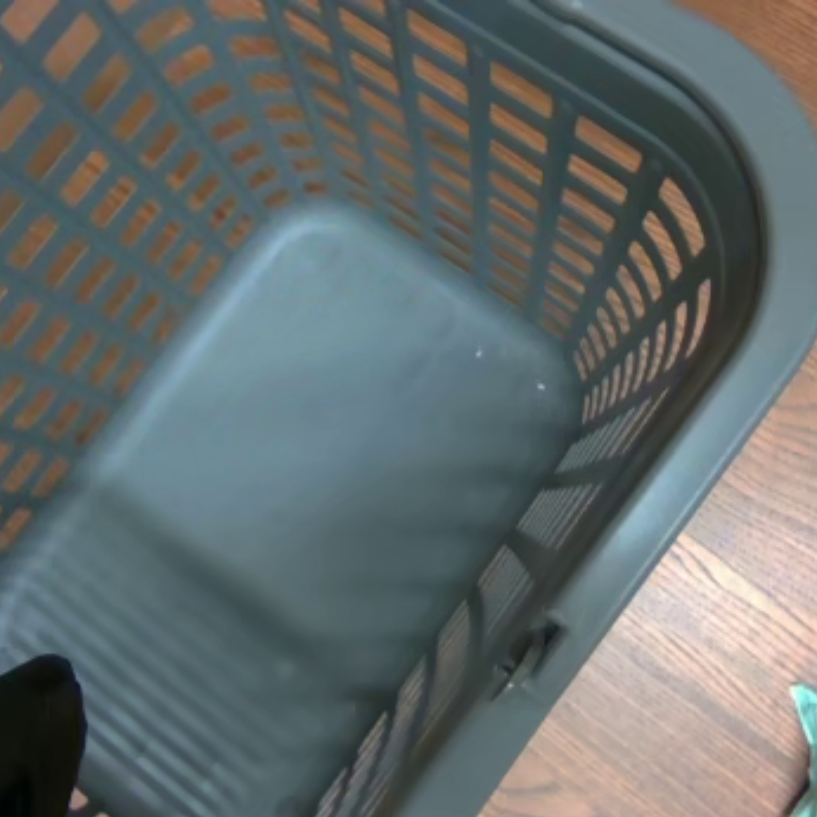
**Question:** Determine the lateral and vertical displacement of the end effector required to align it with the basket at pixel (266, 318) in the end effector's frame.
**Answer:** 13.0 cm to the left, 7.8 cm down.

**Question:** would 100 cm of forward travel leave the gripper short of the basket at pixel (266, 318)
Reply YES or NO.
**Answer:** NO.

